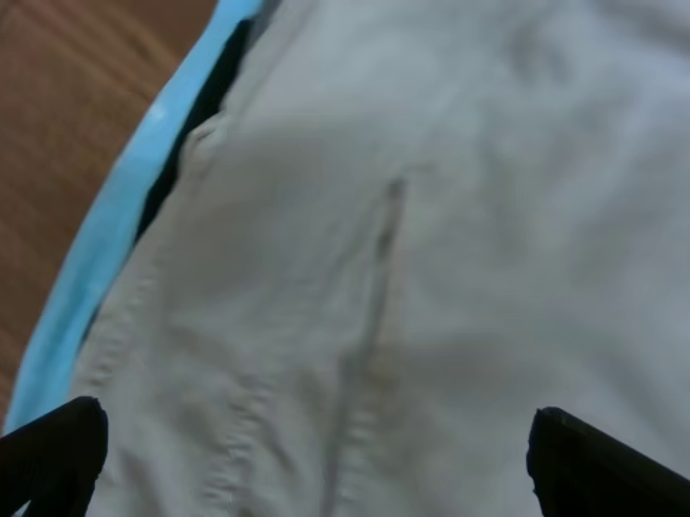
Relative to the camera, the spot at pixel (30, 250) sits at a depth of 0.228 m.
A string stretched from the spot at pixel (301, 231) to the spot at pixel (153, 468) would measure 0.106 m.
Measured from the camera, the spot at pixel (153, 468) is 0.171 m away.
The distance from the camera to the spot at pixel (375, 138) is 0.186 m.
